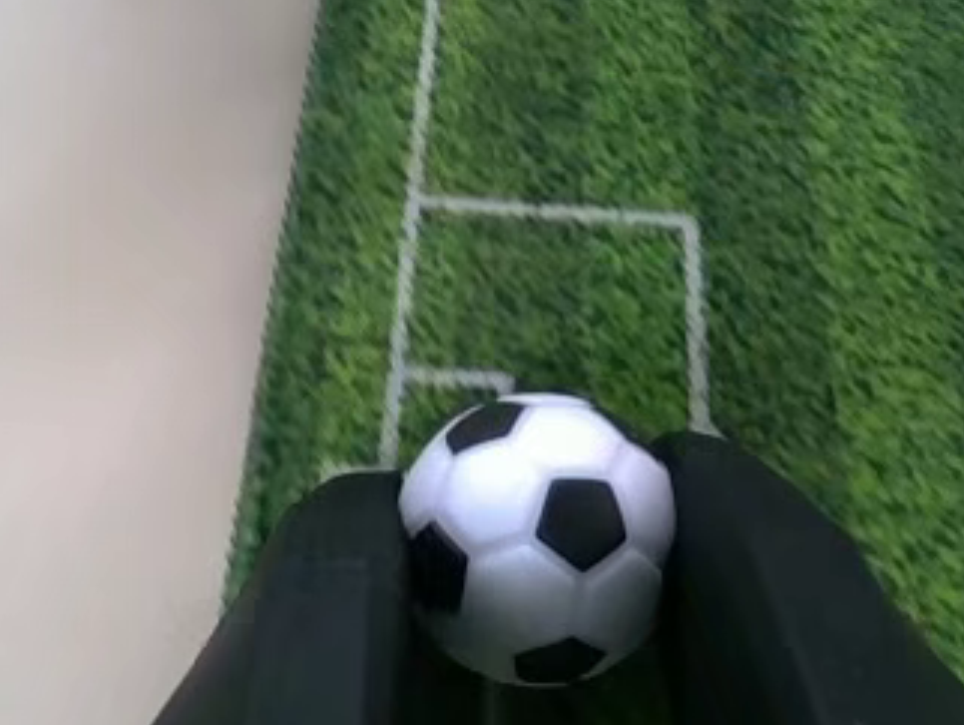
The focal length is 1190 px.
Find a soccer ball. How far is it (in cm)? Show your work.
Position in the image: (537, 513)
Edge pixels: (535, 393), (535, 684)
Span in pixels = 684 - 393 = 291 px
Real span ~ 2.2 cm
Distance from the camera = focal length * real span / span in pixels = 1190 * 2.2 / 291 = 9.0 cm
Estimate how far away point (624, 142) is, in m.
0.138
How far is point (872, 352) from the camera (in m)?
0.126
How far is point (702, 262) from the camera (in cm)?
13.0
